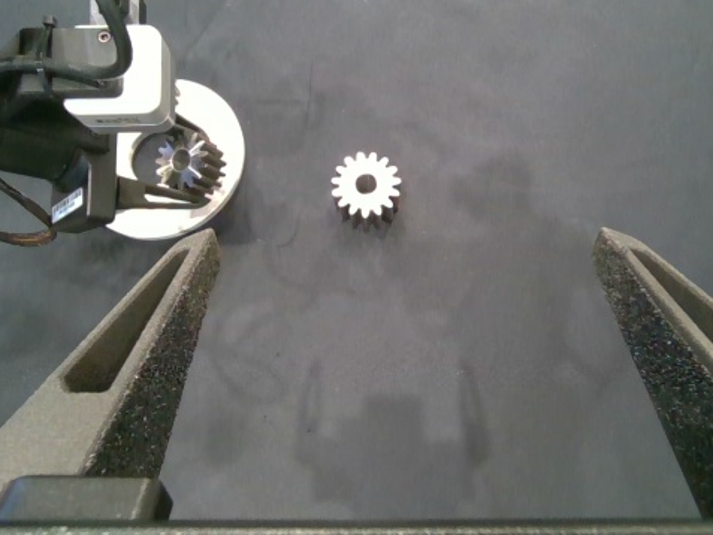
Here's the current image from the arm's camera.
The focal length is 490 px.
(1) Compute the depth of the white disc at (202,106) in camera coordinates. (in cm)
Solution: 39.3 cm
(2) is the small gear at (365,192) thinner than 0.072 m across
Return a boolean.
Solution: True
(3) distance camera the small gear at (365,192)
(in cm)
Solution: 36.5 cm
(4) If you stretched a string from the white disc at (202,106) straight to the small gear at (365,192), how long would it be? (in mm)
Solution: 154 mm
